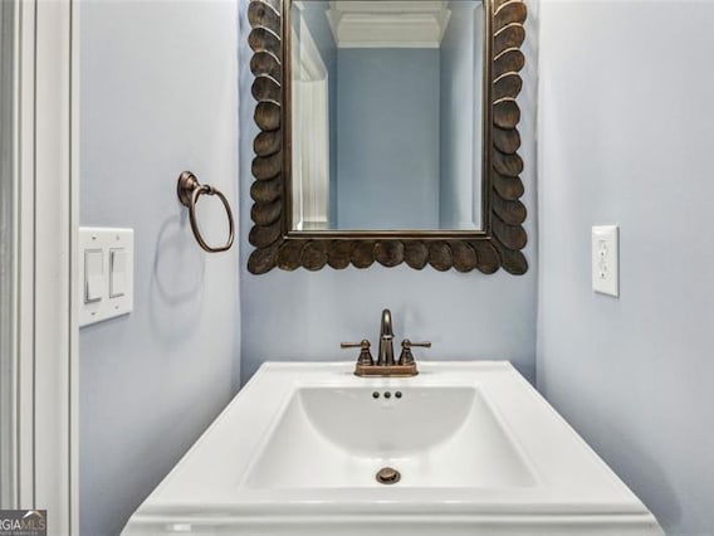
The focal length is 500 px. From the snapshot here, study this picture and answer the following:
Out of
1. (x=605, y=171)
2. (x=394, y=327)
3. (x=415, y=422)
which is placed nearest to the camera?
(x=605, y=171)

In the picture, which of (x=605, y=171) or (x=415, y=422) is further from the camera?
(x=415, y=422)

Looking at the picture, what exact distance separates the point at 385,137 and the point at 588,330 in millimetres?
630

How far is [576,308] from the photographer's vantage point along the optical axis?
3.17ft

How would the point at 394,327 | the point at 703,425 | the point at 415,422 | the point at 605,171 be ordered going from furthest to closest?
1. the point at 394,327
2. the point at 415,422
3. the point at 605,171
4. the point at 703,425

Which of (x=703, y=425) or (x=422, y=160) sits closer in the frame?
(x=703, y=425)

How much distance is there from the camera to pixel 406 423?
3.32 ft

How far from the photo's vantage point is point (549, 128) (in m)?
1.09

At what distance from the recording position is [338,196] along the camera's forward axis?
1.21m

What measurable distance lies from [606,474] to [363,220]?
740mm

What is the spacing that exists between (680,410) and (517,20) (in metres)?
0.93

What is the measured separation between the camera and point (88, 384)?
0.58m

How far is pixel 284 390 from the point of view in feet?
3.31

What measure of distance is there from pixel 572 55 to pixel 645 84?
0.32 metres

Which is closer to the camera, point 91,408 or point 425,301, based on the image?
point 91,408

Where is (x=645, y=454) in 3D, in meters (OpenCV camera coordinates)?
(0.41, 0.26, 0.69)

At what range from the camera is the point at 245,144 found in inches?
46.9

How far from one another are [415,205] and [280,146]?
35 cm

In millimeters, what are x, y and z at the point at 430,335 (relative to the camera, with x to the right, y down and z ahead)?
(176, 160, 1193)

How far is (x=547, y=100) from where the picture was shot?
1.10 m

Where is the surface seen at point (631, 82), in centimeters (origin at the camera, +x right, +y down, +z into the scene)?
(41, -28, 74)

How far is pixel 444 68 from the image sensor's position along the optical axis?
119 centimetres

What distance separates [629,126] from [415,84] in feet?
1.88
